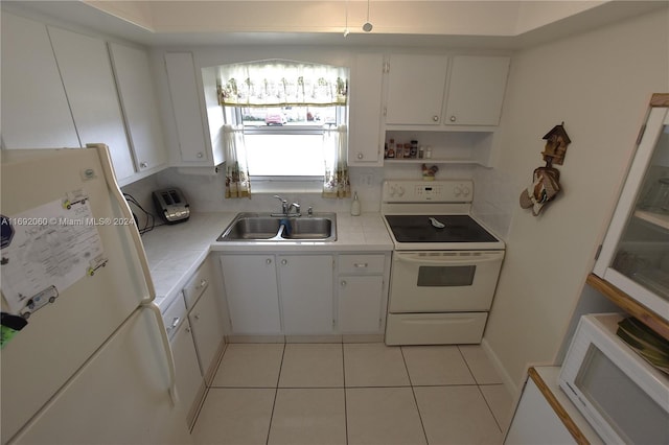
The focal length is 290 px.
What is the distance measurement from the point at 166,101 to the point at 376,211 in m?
1.80

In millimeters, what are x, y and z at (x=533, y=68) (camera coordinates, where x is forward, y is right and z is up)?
(1797, 1214, 940)

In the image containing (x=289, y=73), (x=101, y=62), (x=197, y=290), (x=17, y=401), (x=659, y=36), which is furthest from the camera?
(x=289, y=73)

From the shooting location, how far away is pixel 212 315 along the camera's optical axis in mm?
2123

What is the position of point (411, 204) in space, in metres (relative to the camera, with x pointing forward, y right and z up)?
(2.56, 0.67, 0.16)

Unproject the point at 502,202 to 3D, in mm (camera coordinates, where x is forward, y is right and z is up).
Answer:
(2129, 1212, 147)

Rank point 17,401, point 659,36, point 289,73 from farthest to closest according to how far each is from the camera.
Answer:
point 289,73 → point 659,36 → point 17,401

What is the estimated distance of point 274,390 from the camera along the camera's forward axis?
6.69 feet

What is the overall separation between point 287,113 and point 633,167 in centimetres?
216

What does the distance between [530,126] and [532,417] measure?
157cm

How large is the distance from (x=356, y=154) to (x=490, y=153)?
0.99 metres

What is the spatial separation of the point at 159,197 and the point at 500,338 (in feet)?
9.13

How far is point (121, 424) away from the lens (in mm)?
1002

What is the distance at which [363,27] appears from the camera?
1.62 metres

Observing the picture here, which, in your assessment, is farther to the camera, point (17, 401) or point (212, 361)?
point (212, 361)

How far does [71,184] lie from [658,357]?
5.75ft

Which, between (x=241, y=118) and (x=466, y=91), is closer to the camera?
(x=466, y=91)

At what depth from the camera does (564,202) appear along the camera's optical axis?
5.10 ft

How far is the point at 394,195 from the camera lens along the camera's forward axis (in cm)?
252

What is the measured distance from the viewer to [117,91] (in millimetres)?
1609

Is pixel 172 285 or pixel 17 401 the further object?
pixel 172 285

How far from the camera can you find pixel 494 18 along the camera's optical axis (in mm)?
1679

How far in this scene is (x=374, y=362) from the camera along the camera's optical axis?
2.25 m
